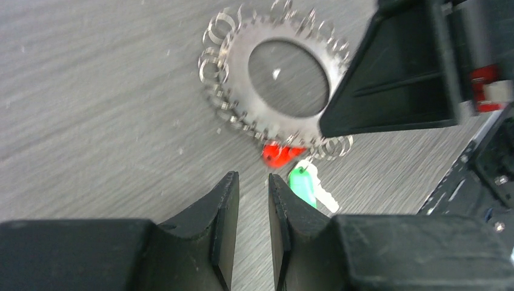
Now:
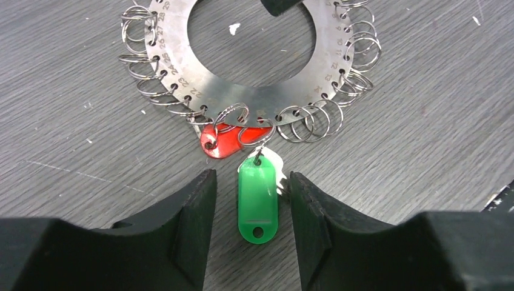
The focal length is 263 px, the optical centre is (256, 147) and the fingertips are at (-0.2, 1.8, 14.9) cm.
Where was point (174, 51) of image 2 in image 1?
[241, 86]
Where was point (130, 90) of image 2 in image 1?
[207, 113]
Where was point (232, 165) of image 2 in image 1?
[282, 173]
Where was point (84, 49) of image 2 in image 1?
[169, 78]
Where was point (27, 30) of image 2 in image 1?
[120, 59]
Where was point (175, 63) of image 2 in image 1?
[243, 96]
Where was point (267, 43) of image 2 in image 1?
[298, 87]
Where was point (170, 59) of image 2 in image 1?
[240, 93]
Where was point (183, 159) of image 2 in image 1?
[250, 167]
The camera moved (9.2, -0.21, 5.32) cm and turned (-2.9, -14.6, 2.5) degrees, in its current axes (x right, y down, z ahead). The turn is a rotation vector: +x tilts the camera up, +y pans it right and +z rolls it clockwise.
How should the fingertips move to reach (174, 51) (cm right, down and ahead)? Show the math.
In image 1: (241, 86)
Lens distortion: small
Without the rotation = (241, 86) rotated by (2.9, 14.6, -2.5) degrees = (306, 70)
Disparity in x = 306 − 174 = 132 px
Pixels from centre = 306 − 256 = 50 px
Depth = (focal length × move right − pixels from centre × move ahead) / disparity = (263 × 9.2 − 50 × 5.32) / 132 = (2419.6 − 266) / 132 = 2153.6 / 132 = 16.3 cm
Right of the camera = (x − centre x) × depth / focal length = (174 − 256) × 16.3 / 263 = -5.1 cm
Down from the camera = (y − centre y) × depth / focal length = (51 − 147) × 16.3 / 263 = -5.9 cm
From the fingertips = (right, down, depth) − fingertips = (-5.1, -5.9, 16.3) − (-0.2, 1.8, 14.9) = (-4.9, -7.7, 1.4) cm
Is that point where the fingertips would close? no
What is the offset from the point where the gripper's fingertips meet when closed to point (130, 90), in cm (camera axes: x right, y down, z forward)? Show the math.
In image 1: (207, 113)
Lens distortion: small
Without the rotation = (207, 113) rotated by (2.9, 14.6, -2.5) degrees = (273, 101)
Disparity in x = 273 − 130 = 143 px
Pixels from centre = 273 − 256 = 17 px
Depth = (focal length × move right − pixels from centre × move ahead) / disparity = (263 × 9.2 − 17 × 5.32) / 143 = (2419.6 − 90.44) / 143 = 2329.16 / 143 = 16.3 cm
Right of the camera = (x − centre x) × depth / focal length = (130 − 256) × 16.3 / 263 = -7.8 cm
Down from the camera = (y − centre y) × depth / focal length = (90 − 147) × 16.3 / 263 = -3.5 cm
From the fingertips = (right, down, depth) − fingertips = (-7.8, -3.5, 16.3) − (-0.2, 1.8, 14.9) = (-7.6, -5.3, 1.4) cm
Is that point where the fingertips would close? no
